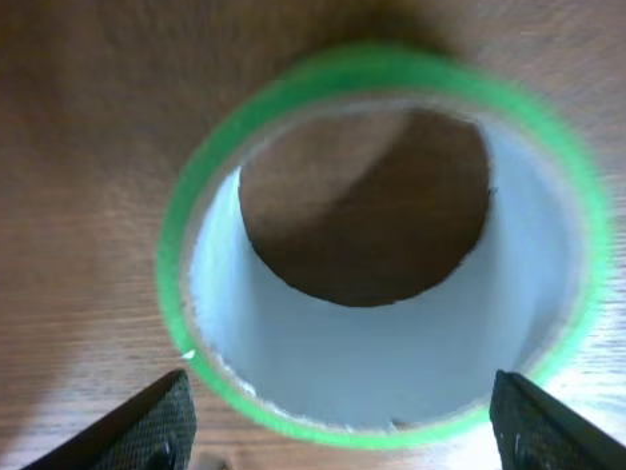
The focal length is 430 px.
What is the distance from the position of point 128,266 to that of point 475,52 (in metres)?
0.12

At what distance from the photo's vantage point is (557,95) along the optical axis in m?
0.11

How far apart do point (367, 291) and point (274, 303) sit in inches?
1.28

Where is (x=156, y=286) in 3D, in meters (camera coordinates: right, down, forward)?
(-0.051, 0.017, 0.147)

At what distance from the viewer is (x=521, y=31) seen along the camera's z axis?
0.354ft

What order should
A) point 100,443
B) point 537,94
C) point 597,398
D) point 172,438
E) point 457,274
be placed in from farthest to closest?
1. point 597,398
2. point 457,274
3. point 537,94
4. point 172,438
5. point 100,443

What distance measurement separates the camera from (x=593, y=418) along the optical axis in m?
0.17

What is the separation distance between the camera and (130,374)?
0.543 ft

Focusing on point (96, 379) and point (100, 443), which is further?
point (96, 379)

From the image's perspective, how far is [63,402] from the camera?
0.17 m

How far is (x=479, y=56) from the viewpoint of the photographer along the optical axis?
111mm

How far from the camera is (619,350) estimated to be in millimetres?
153

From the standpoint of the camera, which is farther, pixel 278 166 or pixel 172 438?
pixel 278 166

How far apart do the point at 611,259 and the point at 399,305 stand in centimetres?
7.2

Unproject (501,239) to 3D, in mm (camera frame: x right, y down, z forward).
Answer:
(55, 1, 123)

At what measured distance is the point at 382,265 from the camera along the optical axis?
0.14 metres

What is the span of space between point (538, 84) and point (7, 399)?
21.5 centimetres

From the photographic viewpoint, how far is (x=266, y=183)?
0.13 meters

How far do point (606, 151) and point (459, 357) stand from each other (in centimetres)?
7.4

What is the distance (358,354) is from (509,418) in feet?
0.17

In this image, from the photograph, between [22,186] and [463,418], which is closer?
[463,418]

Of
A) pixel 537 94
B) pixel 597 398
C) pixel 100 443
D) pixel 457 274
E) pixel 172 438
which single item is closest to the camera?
pixel 100 443

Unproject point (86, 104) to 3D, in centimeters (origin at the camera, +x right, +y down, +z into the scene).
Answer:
(-6.1, -3.5, 12.2)
